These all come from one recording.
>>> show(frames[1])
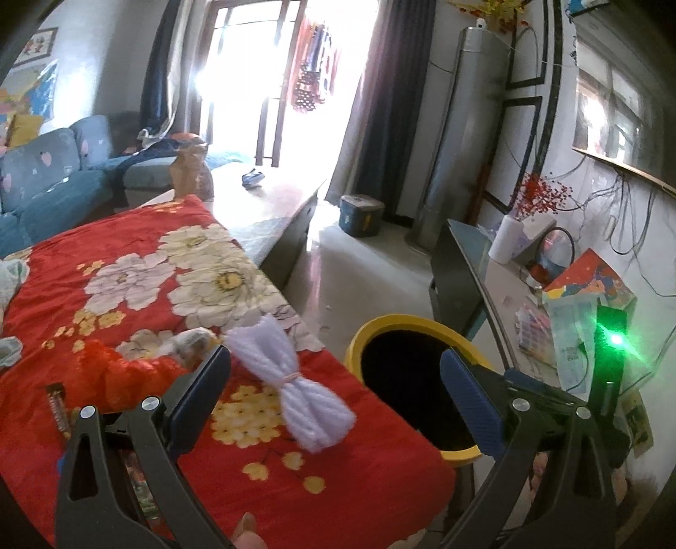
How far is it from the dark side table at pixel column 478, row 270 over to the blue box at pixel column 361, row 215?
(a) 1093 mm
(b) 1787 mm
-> a
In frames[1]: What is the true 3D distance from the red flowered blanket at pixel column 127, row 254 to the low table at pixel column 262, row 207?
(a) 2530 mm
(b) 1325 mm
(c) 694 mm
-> c
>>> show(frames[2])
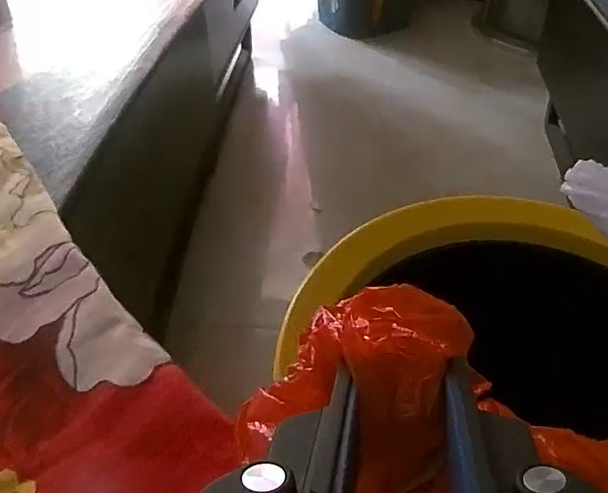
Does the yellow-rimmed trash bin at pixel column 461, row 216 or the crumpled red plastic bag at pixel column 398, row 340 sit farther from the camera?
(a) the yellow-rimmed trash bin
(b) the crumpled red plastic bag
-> a
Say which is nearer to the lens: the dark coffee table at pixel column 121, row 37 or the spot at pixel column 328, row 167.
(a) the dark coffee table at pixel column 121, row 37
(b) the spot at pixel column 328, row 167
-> a
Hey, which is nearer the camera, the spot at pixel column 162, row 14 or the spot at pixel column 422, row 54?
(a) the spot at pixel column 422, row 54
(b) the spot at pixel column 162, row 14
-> b
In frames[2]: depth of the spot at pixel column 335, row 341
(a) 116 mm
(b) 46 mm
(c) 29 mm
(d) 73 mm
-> a
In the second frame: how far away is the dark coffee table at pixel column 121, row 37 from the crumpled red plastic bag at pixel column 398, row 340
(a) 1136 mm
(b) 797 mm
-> b
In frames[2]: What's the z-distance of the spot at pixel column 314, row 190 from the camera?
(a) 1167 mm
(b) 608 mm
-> a
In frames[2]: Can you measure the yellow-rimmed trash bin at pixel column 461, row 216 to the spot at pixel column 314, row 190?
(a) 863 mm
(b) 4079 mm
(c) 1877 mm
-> a
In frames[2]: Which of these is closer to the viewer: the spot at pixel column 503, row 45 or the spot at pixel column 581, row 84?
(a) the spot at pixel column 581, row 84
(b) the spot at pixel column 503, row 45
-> a
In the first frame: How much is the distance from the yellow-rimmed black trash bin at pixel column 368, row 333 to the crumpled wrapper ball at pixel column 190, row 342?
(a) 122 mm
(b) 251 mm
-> b
